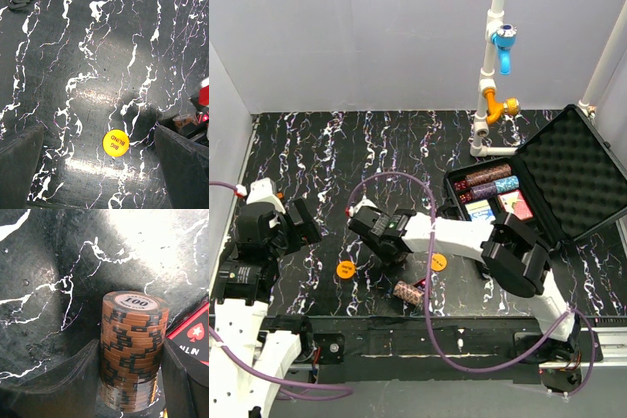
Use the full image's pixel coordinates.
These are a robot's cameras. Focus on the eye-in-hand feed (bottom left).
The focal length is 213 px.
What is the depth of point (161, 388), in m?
0.20
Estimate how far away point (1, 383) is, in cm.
16.0
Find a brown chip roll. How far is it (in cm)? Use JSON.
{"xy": [133, 336], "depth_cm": 11.7}
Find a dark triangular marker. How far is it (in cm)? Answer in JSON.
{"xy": [196, 334], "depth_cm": 17.3}
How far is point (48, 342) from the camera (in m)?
0.15
